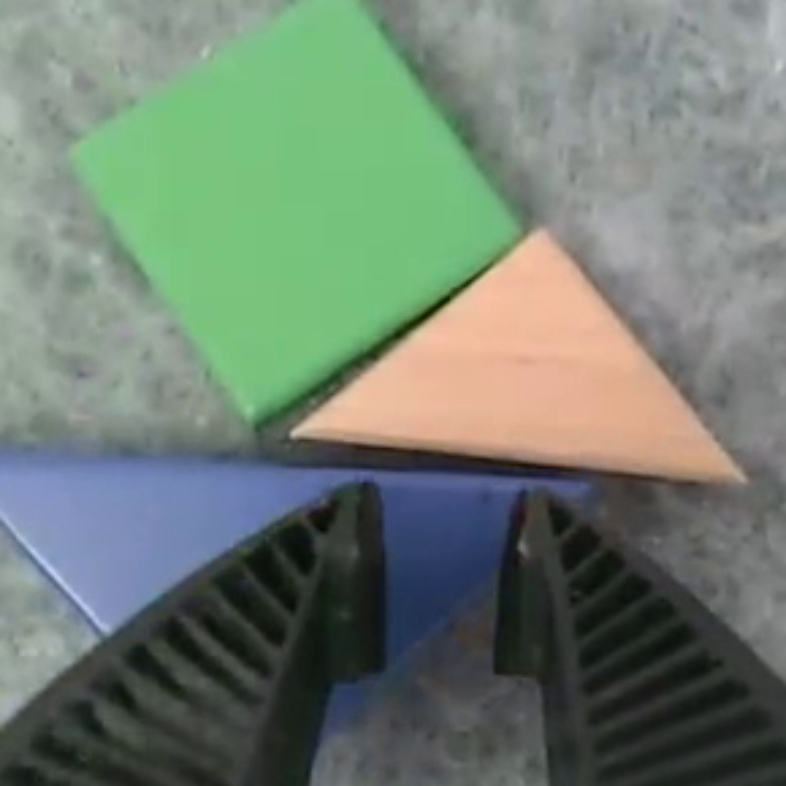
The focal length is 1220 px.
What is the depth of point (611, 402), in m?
0.130
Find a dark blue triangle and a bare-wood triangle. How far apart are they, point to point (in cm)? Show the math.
Dark blue triangle: at (166, 529), depth ≈ 12.7 cm
Bare-wood triangle: at (519, 380), depth ≈ 13.0 cm
Gap across the image ≈ 4.0 cm
Depth gap = 13.0 - 12.7 = 0.3 cm
Total distance = √(gap across the image² + depth gap²) = √(4.0² + 0.3²) = 4.0 cm
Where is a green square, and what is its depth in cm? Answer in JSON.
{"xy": [299, 193], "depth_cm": 13.1}
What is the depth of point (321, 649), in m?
0.112
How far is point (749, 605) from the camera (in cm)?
13.8
